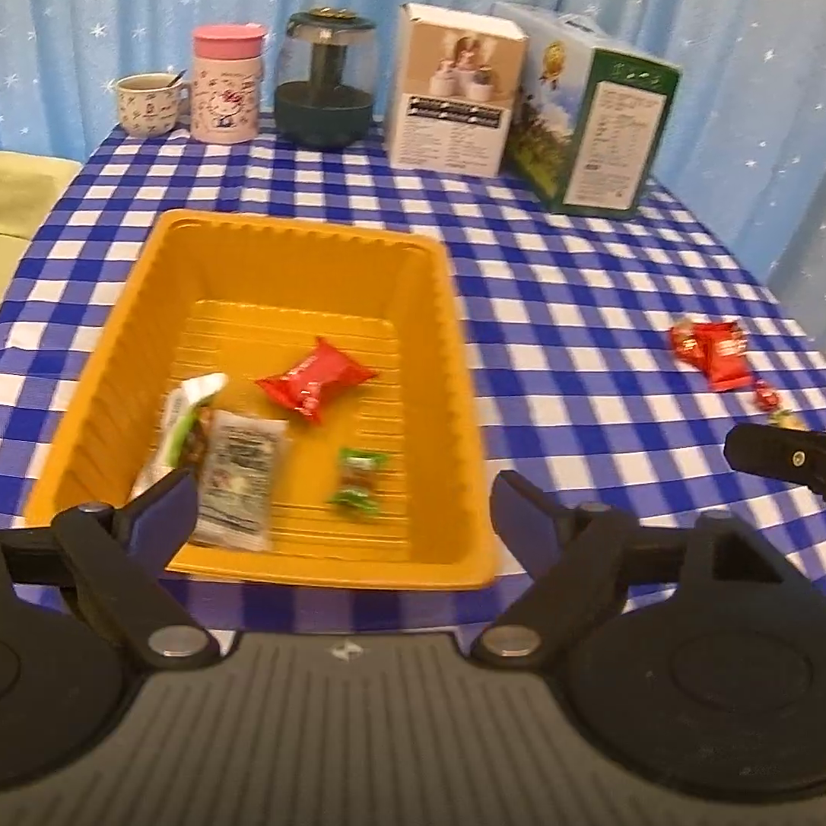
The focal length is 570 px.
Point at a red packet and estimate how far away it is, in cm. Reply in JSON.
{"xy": [328, 369], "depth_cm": 36.3}
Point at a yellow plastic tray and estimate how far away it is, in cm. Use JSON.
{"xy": [236, 297], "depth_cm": 43.8}
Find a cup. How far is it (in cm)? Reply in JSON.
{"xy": [147, 101], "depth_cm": 62.4}
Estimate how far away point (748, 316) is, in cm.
52.3
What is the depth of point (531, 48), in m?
0.60
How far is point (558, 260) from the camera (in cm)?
54.2
